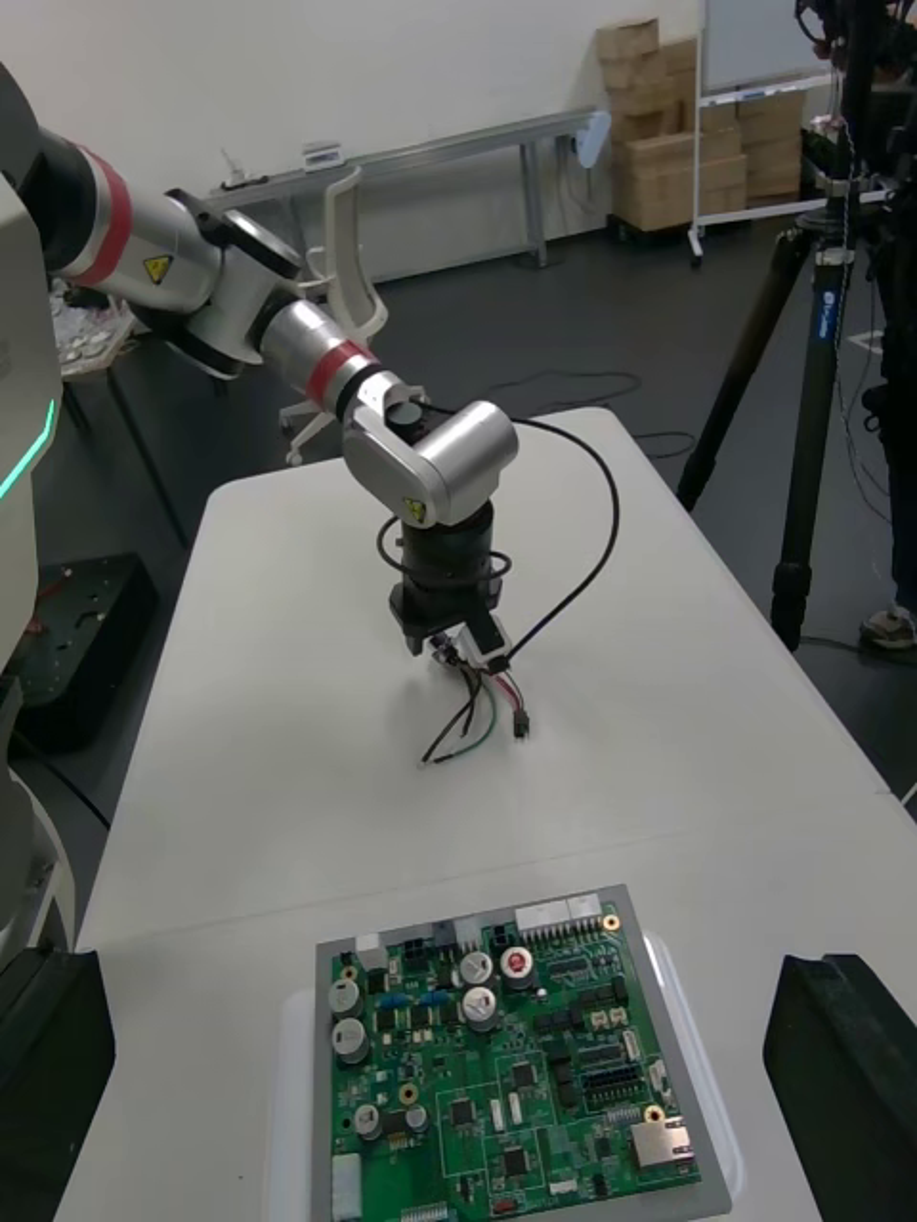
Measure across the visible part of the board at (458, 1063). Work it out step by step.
Real size ≈ 18.3 cm
Opposite edges: (324, 1076), (674, 1043)
Size in the image = √((674 - 324)² + (1076 - 1043)²) = 352 px
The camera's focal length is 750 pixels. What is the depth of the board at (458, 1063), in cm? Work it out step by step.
Depth = focal length · real size / size in the image = 750 · 18.3 / 352 = 39.0 cm
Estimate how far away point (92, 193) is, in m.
0.532
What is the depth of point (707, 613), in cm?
85.8
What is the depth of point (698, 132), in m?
4.249
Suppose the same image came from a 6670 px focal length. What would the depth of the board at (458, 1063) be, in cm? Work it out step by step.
Depth = focal length · real size / size in the image = 6670 · 18.3 / 352 = 346.8 cm
